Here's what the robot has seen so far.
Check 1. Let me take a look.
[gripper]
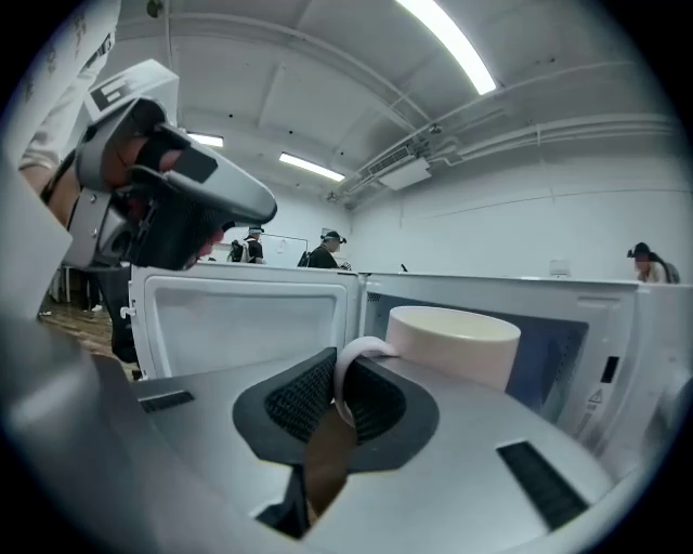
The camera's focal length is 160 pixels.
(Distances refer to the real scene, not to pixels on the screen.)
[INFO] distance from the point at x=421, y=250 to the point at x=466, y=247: 0.79 m
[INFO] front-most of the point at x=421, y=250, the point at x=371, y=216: the point at x=421, y=250
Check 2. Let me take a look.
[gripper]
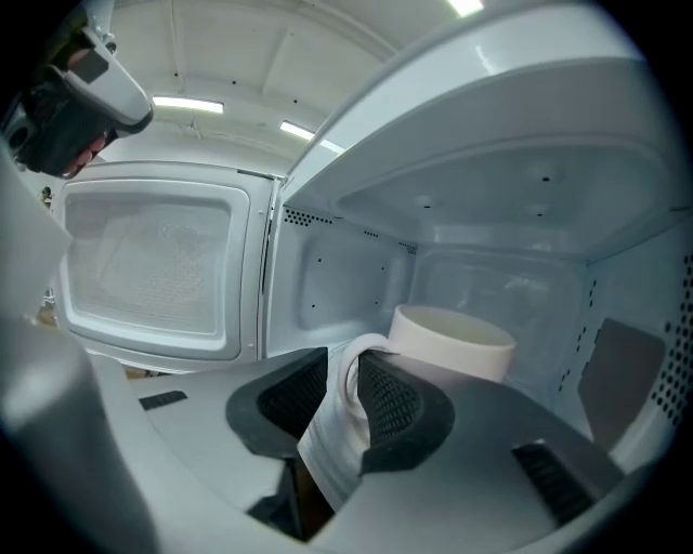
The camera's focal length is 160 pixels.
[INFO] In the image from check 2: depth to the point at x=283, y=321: 0.19 m
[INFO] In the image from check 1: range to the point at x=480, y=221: 1.93 m
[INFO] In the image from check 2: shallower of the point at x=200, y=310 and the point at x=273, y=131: the point at x=200, y=310
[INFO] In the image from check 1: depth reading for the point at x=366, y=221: 4.11 m
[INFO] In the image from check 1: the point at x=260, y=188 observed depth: 0.10 m
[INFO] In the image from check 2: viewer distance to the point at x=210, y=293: 0.15 m
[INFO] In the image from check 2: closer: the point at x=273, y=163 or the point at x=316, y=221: the point at x=316, y=221
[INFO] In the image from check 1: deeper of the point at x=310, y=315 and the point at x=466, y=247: the point at x=466, y=247
